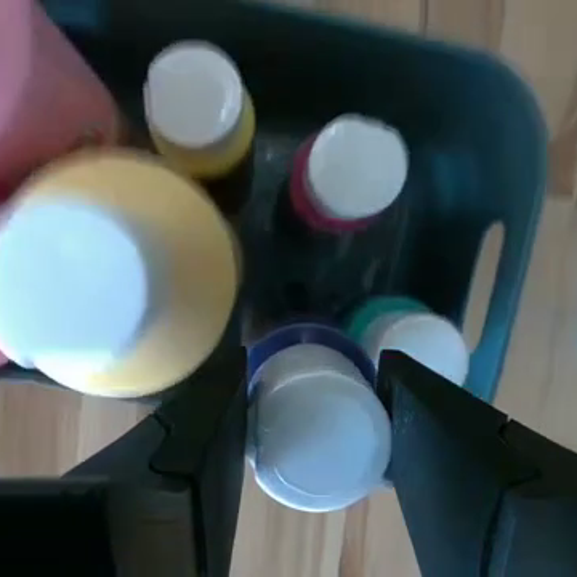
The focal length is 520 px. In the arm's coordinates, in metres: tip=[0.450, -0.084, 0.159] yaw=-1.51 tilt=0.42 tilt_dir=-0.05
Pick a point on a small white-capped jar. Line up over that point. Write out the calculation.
Small white-capped jar: pixel (311, 420)
Spot straight below the gripper: (315, 383)
Offset right in the image: about -0.003 m
Offset up in the image: about -0.005 m
Image right, in the arm's axes = (cos(yaw), sin(yaw)) = (cos(-1.51), sin(-1.51)) = (0.061, -0.998)
Image up, in the arm's axes = (-sin(yaw), cos(yaw)) = (0.998, 0.061)
Move = offset right * image right + offset up * image up = -0.003 * (0.061, -0.998) + (-0.005) * (0.998, 0.061) = (-0.005, 0.003) m
Goal = tip + move = (0.450, -0.084) + (-0.005, 0.003) = (0.445, -0.081) m
Length of the move = sqrt((-0.005)^2 + 0.003^2) = 0.006 m
Lined up already (within 0.02 m)? 0.006 < 0.02, so yes
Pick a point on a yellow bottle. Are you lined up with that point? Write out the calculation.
Yellow bottle: pixel (98, 274)
Spot straight below the gripper: (315, 383)
Offset right in the image: about -0.037 m
Offset up in the image: about 0.020 m
Image right, in the arm's axes = (cos(yaw), sin(yaw)) = (cos(-1.51), sin(-1.51)) = (0.061, -0.998)
Image up, in the arm's axes = (-sin(yaw), cos(yaw)) = (0.998, 0.061)
Move = offset right * image right + offset up * image up = -0.037 * (0.061, -0.998) + 0.020 * (0.998, 0.061) = (0.018, 0.038) m
Goal = tip + move = (0.450, -0.084) + (0.018, 0.038) = (0.468, -0.046) m
Length of the move = sqrt(0.018^2 + 0.038^2) = 0.042 m
Lined up (within 0.02 m)? 0.042 >= 0.02, so no
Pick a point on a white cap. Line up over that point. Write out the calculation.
White cap: pixel (268, 436)
Spot straight below the gripper: (315, 383)
Offset right in the image: about -0.010 m
Offset up in the image: about -0.007 m
Image right, in the arm's axes = (cos(yaw), sin(yaw)) = (cos(-1.51), sin(-1.51)) = (0.061, -0.998)
Image up, in the arm's axes = (-sin(yaw), cos(yaw)) = (0.998, 0.061)
Move = offset right * image right + offset up * image up = -0.010 * (0.061, -0.998) + (-0.007) * (0.998, 0.061) = (-0.008, 0.010) m
Goal = tip + move = (0.450, -0.084) + (-0.008, 0.010) = (0.442, -0.074) m
Length of the move = sqrt((-0.008)^2 + 0.010^2) = 0.013 m
Lined up already (within 0.02 m)? 0.013 < 0.02, so yes
